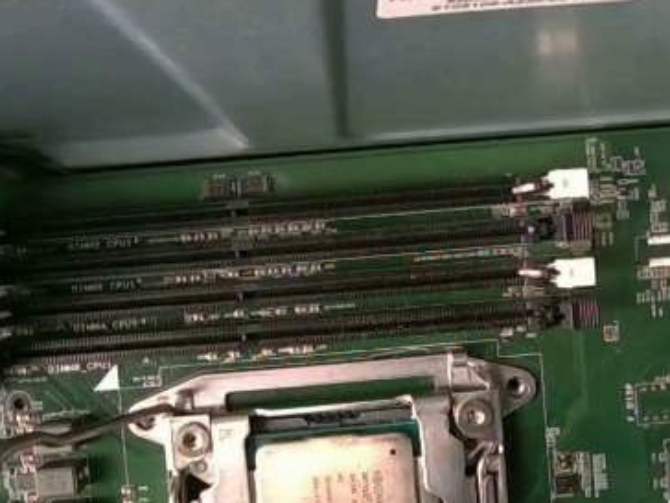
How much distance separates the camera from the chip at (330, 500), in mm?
177 mm.
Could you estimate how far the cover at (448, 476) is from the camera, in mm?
177 mm.
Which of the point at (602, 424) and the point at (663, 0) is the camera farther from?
The point at (602, 424).
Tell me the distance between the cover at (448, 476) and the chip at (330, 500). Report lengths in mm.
29 mm.
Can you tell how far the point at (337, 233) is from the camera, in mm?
182 mm.
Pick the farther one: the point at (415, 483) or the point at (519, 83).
The point at (415, 483).
